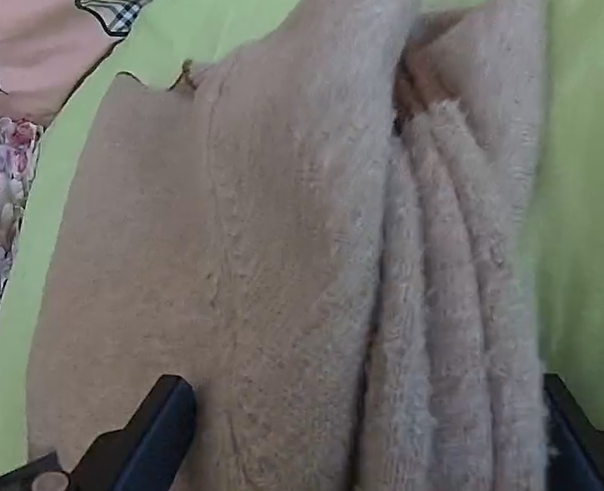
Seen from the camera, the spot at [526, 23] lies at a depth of 13.0 centimeters.
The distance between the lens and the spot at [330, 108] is 11.6 centimeters.
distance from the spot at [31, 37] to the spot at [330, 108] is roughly 51.4 centimeters
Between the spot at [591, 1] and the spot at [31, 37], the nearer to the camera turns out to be the spot at [591, 1].
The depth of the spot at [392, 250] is 10.6 centimeters.
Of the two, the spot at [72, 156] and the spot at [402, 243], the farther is the spot at [72, 156].
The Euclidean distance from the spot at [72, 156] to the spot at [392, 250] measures 46.7 centimeters.
